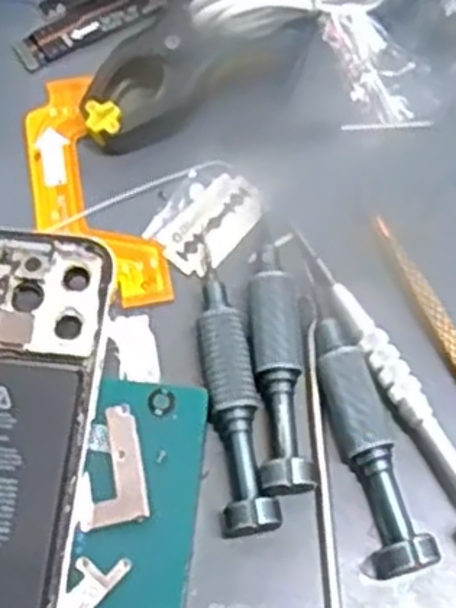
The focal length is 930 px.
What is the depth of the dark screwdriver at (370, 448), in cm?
29.8
